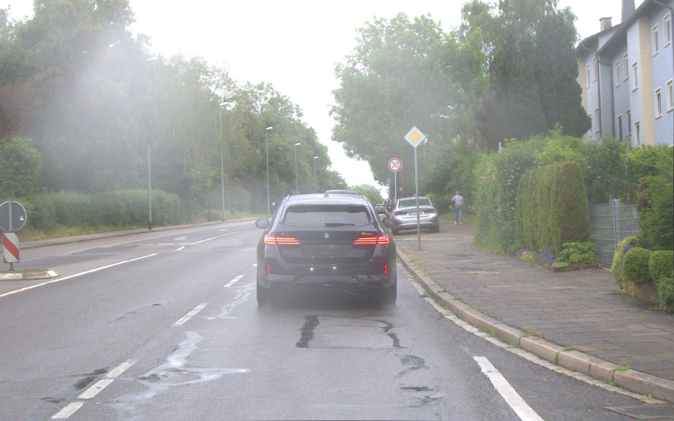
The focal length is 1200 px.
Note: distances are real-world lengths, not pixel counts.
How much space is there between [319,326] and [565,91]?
41.4 metres

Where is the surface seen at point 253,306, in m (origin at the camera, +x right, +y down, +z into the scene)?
(-1.01, 1.24, 15.04)

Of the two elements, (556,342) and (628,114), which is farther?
(628,114)

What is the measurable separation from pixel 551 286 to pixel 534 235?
23.4ft

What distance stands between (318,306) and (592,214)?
753cm

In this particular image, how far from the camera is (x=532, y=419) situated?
8211mm

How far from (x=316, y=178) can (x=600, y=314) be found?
3.88m

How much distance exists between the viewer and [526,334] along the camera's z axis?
40.8ft

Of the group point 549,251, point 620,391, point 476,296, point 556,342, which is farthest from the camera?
point 549,251

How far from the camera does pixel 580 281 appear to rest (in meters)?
18.2

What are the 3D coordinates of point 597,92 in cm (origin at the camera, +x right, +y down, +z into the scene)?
(1446, -622, 6612)

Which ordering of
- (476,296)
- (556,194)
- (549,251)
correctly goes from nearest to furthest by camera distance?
1. (476,296)
2. (556,194)
3. (549,251)

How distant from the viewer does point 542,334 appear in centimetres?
1192

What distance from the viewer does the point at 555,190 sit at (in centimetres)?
2217

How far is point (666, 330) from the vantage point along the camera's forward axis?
1208 cm

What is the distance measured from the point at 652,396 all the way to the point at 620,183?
15.5m

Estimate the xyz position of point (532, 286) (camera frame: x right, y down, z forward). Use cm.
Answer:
(297, 119, 1805)

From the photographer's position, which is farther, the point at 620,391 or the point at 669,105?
the point at 669,105

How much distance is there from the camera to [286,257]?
15.0 meters

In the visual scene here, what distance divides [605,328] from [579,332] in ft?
1.04

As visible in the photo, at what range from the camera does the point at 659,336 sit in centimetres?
1175

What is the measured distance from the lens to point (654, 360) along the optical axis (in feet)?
33.7

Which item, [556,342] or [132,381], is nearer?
[132,381]
